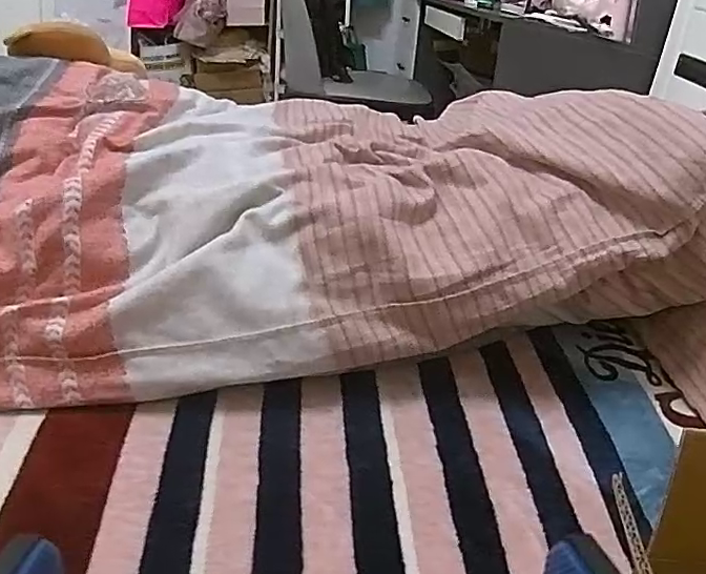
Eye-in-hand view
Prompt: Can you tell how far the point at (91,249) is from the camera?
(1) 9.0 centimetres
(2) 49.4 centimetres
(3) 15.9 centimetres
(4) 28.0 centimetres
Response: 2

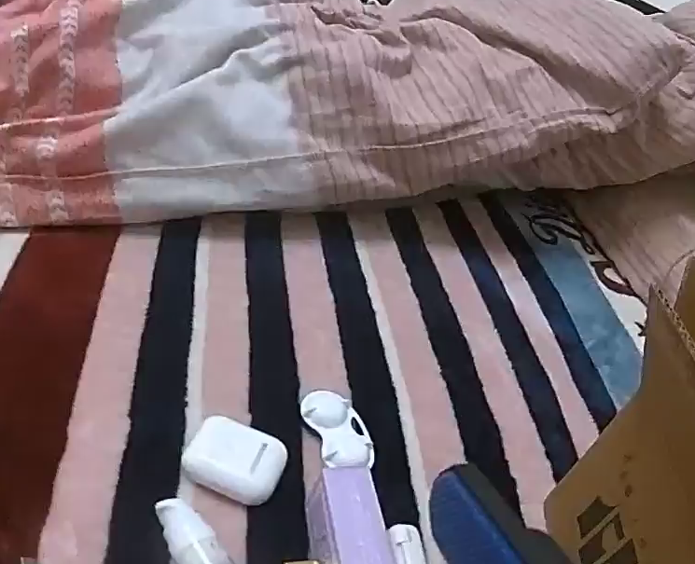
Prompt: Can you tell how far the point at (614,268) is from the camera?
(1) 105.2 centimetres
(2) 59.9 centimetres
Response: 2

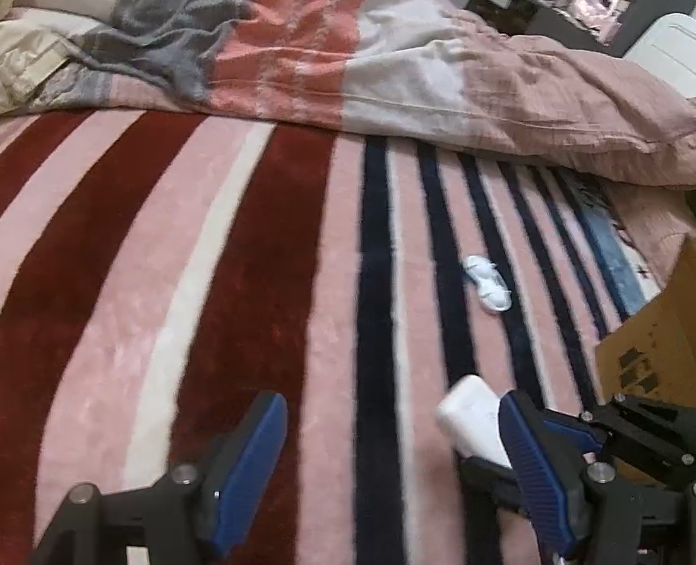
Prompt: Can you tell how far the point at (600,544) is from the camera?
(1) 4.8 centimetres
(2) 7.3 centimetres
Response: 1

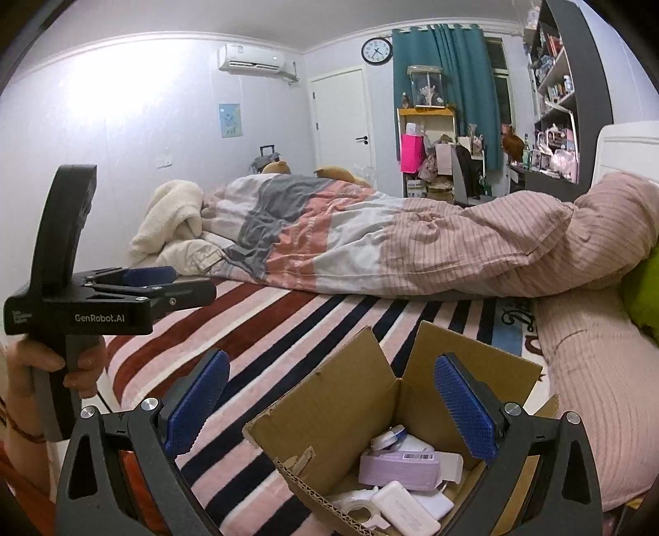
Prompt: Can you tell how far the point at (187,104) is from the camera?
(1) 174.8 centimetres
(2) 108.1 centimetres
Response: 1

